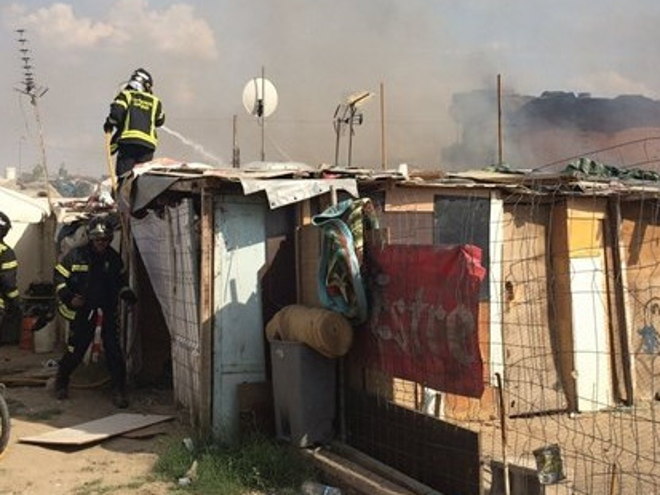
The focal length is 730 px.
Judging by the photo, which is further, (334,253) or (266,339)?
(266,339)

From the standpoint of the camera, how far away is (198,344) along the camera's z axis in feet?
23.1

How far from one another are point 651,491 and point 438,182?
143 inches

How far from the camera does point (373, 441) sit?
233 inches

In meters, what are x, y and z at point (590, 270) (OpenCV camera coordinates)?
(3.01, 0.27, 8.40)

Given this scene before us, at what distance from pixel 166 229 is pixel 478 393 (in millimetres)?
4504

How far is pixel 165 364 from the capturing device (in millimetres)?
9662

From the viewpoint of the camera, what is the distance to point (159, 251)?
8.46m

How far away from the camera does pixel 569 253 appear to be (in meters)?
8.71

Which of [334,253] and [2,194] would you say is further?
[2,194]

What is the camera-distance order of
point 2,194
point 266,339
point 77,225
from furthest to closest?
point 2,194, point 77,225, point 266,339

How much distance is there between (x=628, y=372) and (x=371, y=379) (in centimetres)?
455

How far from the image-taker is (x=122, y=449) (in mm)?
6889

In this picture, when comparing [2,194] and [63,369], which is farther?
[2,194]

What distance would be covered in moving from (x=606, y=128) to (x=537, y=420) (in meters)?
22.9

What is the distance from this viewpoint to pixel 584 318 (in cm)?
887

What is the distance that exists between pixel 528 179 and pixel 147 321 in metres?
5.17

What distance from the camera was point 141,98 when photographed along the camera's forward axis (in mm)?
9373

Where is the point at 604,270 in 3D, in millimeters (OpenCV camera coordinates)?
(3366, 284, 8904)

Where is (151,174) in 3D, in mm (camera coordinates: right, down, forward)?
(-1878, -763, 7625)

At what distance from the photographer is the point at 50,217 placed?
14207mm

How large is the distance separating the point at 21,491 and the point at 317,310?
2.74 m

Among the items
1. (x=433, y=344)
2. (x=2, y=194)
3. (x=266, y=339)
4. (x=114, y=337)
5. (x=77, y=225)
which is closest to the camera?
(x=433, y=344)
